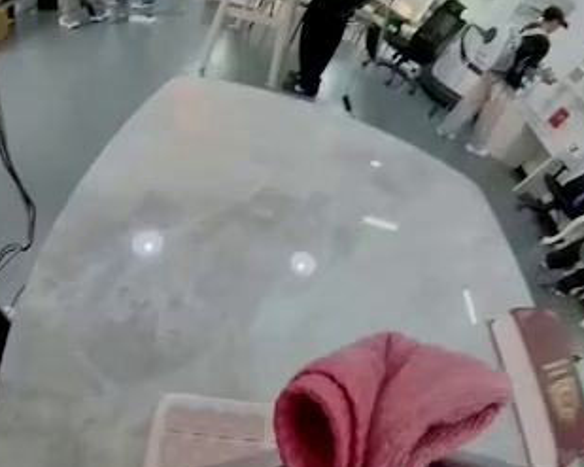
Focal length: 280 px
1. How far off is the spot at pixel 188,184 from the calculator at pixel 208,437?
23.9 centimeters
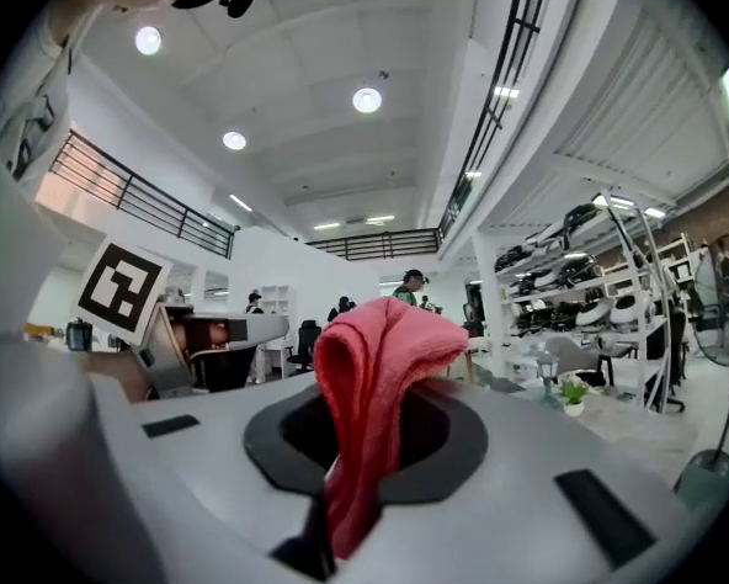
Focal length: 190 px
2. How far off is the spot at pixel 478,288 from the spot at pixel 386,133?
647.4 centimeters
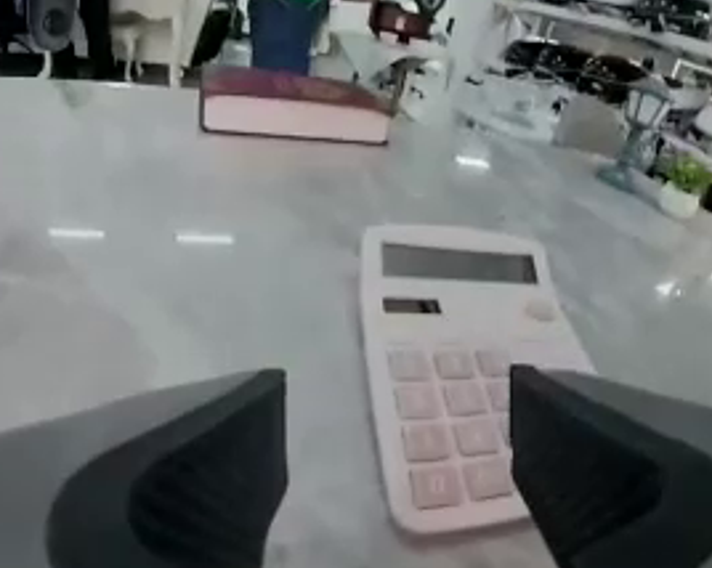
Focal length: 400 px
3. How far off is the dark red book at pixel 298,107 from the spot at pixel 445,487?
37.8 centimeters
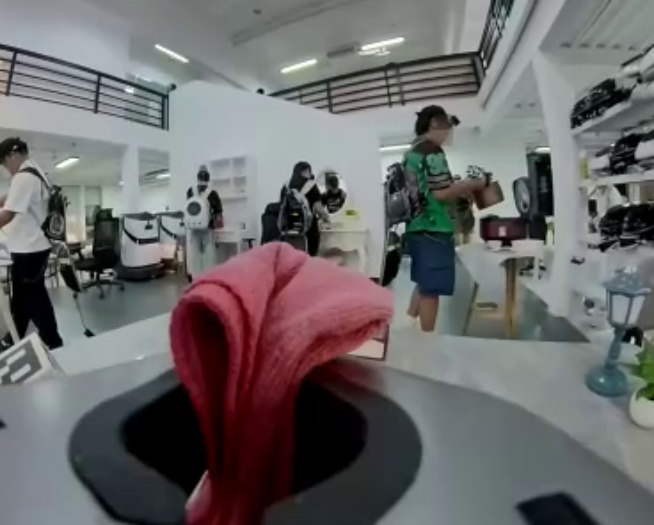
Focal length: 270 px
4. How far off is the spot at pixel 95,64 from the spot at pixel 130,282?
391.4 centimeters
